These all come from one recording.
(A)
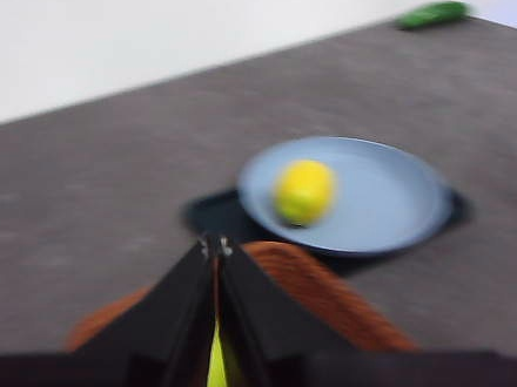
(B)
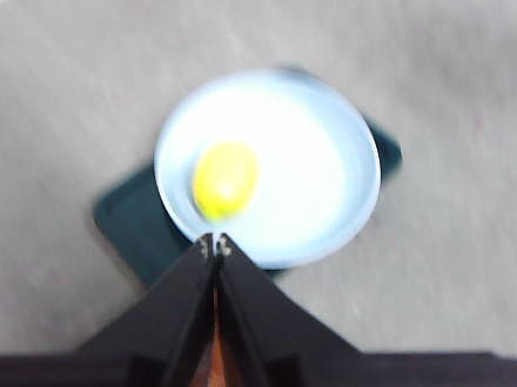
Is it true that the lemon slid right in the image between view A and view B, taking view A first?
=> no
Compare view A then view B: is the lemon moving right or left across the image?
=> left
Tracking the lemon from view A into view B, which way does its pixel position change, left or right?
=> left
